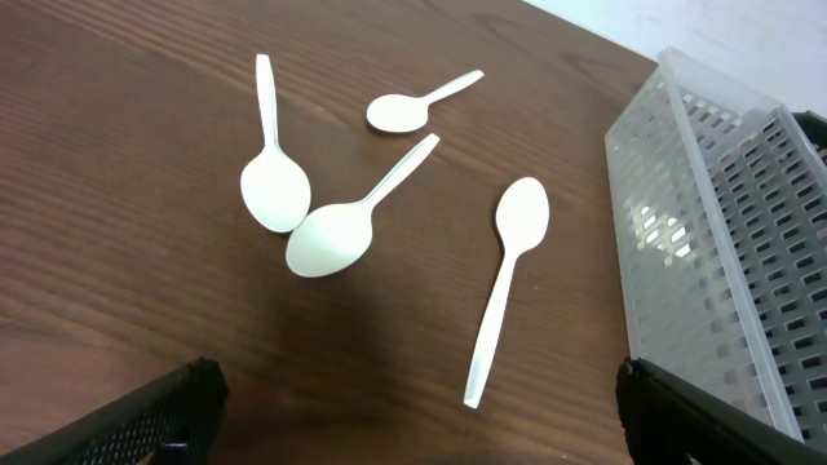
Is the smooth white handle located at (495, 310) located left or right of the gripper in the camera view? right
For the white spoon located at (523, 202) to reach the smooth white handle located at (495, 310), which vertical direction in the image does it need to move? down
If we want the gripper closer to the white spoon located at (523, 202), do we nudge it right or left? right
